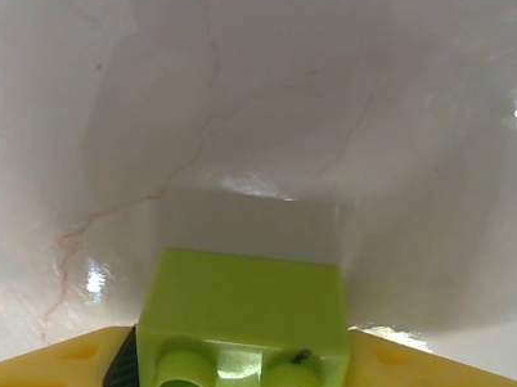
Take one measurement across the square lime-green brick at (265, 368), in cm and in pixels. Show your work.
Real size: about 3.1 cm
Endpoints: (140, 355), (343, 377)
Size in pixels = sqrt((343 - 140)^2 + (377 - 355)^2) = 204 px
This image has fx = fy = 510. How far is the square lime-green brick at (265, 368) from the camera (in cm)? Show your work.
Distance from the camera = focal length * real size / size in pixels = 510 * 3.1 / 204 = 7.8 cm
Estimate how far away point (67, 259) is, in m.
0.093
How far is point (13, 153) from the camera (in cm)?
8.3
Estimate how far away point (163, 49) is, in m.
0.071
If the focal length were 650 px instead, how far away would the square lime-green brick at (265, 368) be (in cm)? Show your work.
Distance from the camera = focal length * real size / size in pixels = 650 * 3.1 / 204 = 9.9 cm
